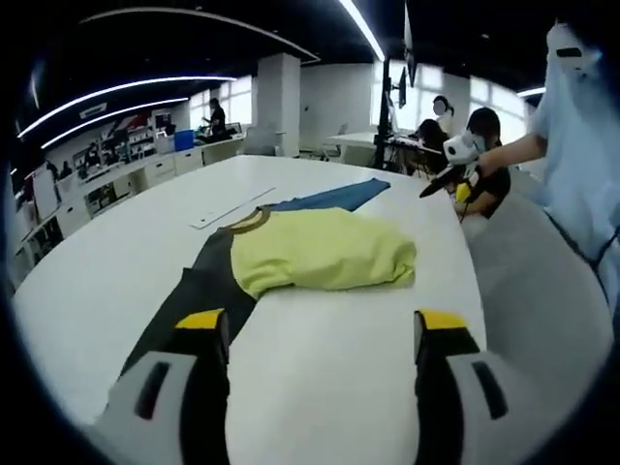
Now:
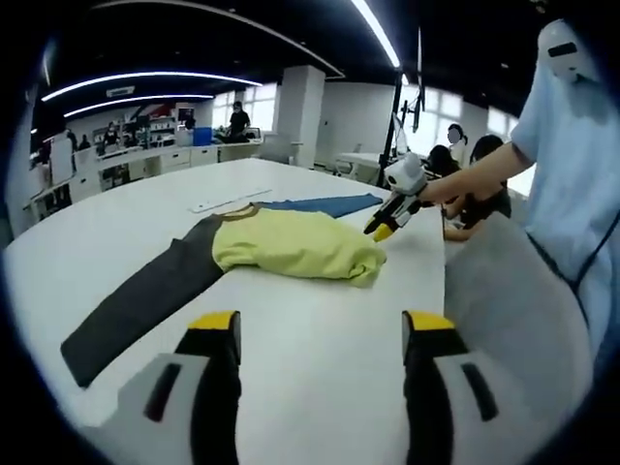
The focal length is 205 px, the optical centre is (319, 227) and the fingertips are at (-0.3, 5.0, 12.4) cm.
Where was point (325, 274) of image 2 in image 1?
[369, 281]
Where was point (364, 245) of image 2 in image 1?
[401, 240]
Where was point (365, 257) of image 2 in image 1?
[405, 254]
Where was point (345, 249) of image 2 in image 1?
[384, 248]
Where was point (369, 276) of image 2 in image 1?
[411, 275]
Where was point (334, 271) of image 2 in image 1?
[379, 276]
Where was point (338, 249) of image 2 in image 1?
[377, 250]
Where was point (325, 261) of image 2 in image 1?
[366, 267]
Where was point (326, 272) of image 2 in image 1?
[372, 279]
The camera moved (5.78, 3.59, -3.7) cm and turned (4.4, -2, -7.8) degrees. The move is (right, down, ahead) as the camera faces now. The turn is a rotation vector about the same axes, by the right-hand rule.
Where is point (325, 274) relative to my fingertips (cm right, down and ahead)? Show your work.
Same point in image 1: (369, 281)
Lens distortion: small
Corrected for the turn = (369, 281) rotated by (-4.4, 2, 7.8) degrees = (369, 306)
Disparity in x = 369 - 325 = 44 px
Pixels from centre = 369 - 319 = 50 px
Depth = (focal length * move right - pixels from centre * move ahead) / disparity = (205 * 5.78 - 50 * (-3.7)) / 44 = (1184.9 - (-185)) / 44 = 1369.9 / 44 = 31.1 cm
Right of the camera: about 0.8 cm
Down from the camera: about 7.2 cm
Offset = (right, down, depth) - fingertips = (0.8, 7.2, 31.1) - (-0.3, 5.0, 12.4) = (1.1, 2.2, 18.7) cm
If I closed now, would that point be between the fingertips? no
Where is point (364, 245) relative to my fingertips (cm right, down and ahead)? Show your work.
Same point in image 1: (401, 240)
Lens distortion: too large to triangulate
Depth by eye: about 32.8 cm
Right of the camera = (x - centre x) * depth / focal length = (364 - 319) * 32.8 / 205 = 7.2 cm
Down from the camera = (y - centre y) * depth / focal length = (245 - 227) * 32.8 / 205 = 2.9 cm
Offset = (right, down, depth) - fingertips = (7.2, 2.9, 32.8) - (-0.3, 5.0, 12.4) = (7.5, -2.1, 20.4) cm
If I closed now, would that point be between the fingertips? no
